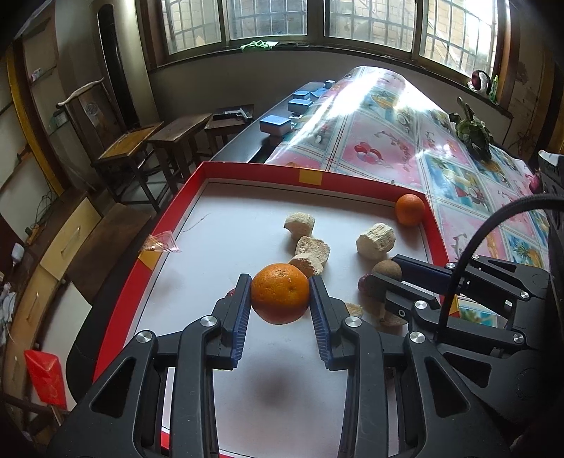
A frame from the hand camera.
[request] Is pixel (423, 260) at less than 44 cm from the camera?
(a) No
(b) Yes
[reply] (b) Yes
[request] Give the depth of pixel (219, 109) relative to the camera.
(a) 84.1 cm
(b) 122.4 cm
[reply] (b) 122.4 cm
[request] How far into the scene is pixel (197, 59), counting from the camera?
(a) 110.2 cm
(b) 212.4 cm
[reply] (a) 110.2 cm
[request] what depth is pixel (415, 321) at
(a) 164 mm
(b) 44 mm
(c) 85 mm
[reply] (c) 85 mm
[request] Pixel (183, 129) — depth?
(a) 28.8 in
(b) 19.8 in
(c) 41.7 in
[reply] (c) 41.7 in
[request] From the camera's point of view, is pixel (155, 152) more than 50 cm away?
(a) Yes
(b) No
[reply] (a) Yes
